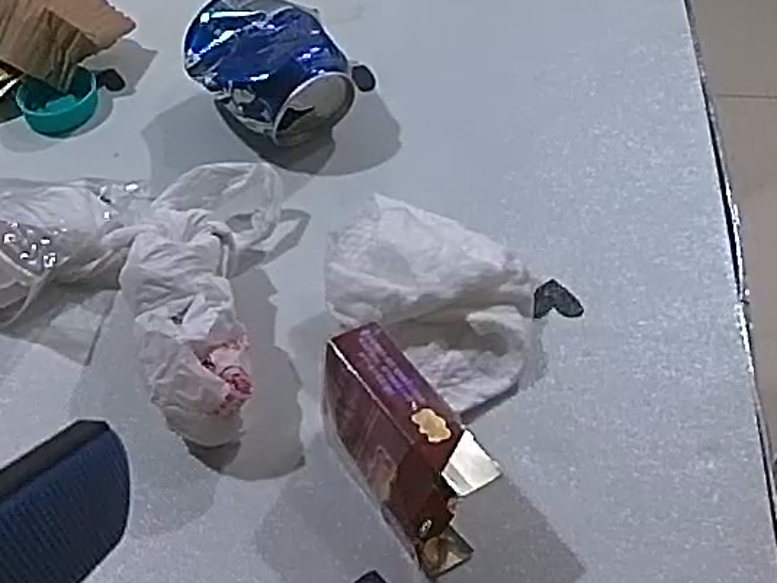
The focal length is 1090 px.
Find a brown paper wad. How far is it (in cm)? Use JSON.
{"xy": [35, 22], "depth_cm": 61.6}
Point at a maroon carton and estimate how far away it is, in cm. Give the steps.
Position in the image: (403, 447)
Edges: (331, 339), (454, 516)
Size in pixels = sqrt((454 - 331)^2 + (516 - 339)^2) = 216 px
Physical size ≈ 8.4 cm
Depth = focal length * physical size / size in pixels = 1090 * 8.4 / 216 = 42.4 cm
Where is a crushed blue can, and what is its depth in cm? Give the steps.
Position in the image: (267, 69)
Edges: (218, 114), (321, 20)
Size in pixels = sqrt((321 - 218)^2 + (114 - 20)^2) = 139 px
Physical size ≈ 7.8 cm
Depth = focal length * physical size / size in pixels = 1090 * 7.8 / 139 = 61.2 cm
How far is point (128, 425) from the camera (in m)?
0.46
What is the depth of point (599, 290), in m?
0.52
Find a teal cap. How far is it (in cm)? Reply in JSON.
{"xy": [57, 109], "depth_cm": 62.6}
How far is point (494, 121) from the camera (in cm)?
61.9
